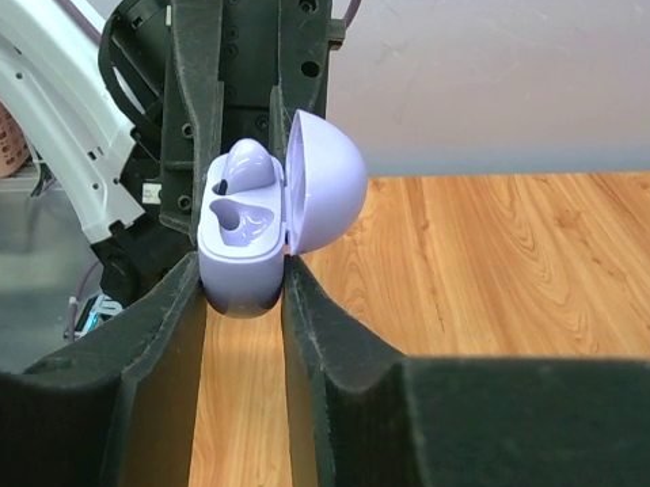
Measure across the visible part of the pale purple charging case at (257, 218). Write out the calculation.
Real size ≈ 4.7 cm
Edge pixels: (201, 276), (342, 132)
Size in the image = √((342 - 201)² + (276 - 132)²) = 202 px
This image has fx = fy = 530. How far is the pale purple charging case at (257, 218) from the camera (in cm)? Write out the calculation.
Depth = focal length · real size / size in the image = 530 · 4.7 / 202 = 12.3 cm
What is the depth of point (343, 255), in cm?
63.6
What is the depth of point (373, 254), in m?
0.63
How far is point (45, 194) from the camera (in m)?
0.79
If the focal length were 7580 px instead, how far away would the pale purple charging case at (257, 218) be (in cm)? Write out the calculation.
Depth = focal length · real size / size in the image = 7580 · 4.7 / 202 = 176.4 cm
